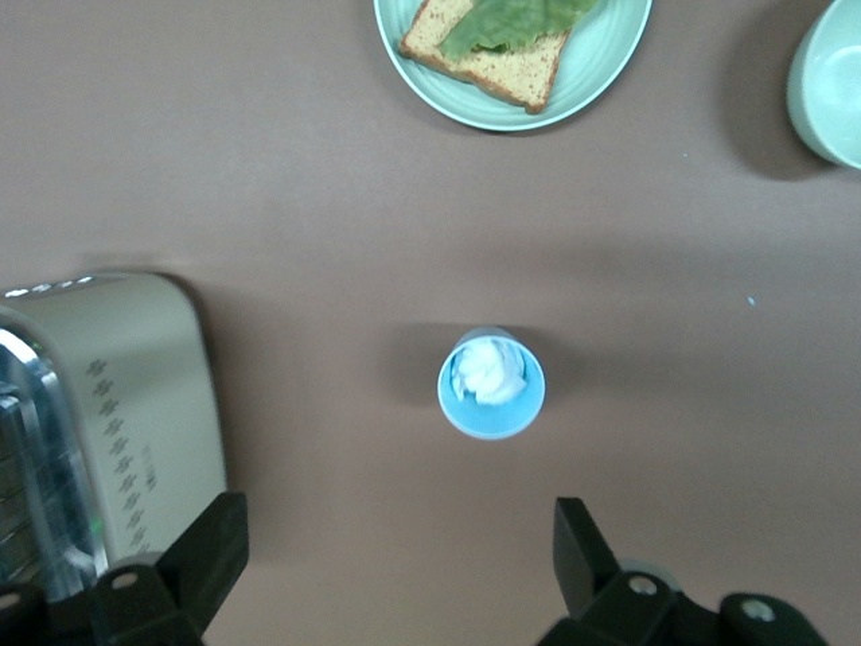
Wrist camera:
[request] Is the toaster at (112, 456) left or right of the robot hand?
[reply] left
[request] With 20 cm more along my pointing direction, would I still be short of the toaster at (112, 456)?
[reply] No
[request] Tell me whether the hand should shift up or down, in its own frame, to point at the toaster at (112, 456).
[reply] Down
